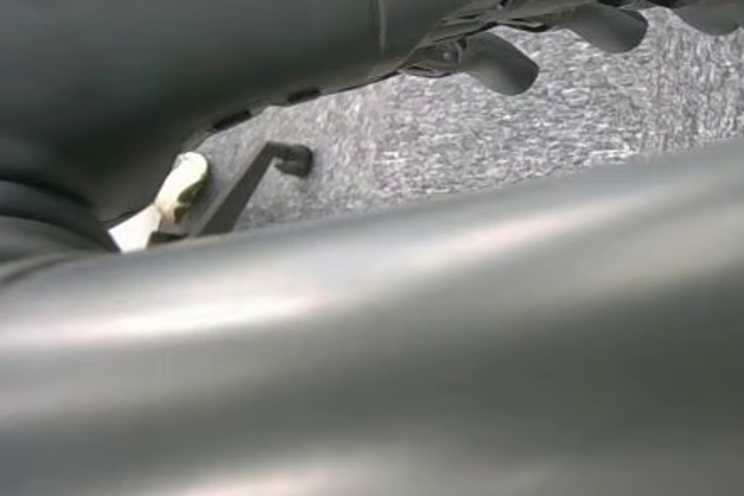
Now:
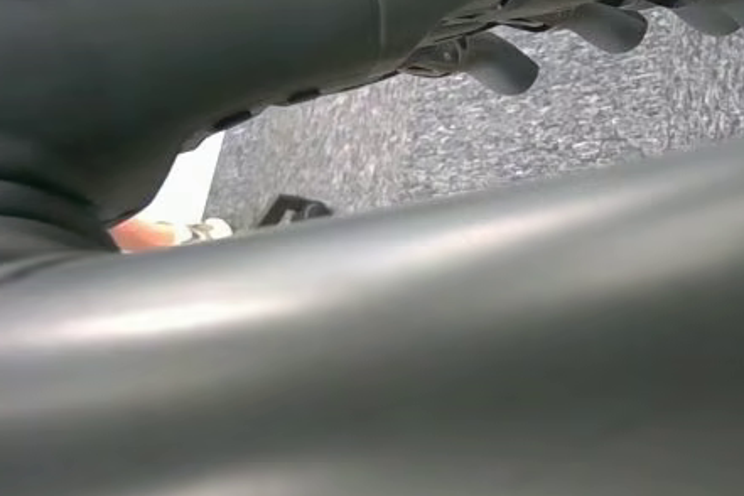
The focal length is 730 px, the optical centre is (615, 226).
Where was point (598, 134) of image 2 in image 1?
[587, 80]
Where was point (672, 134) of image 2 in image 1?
[662, 83]
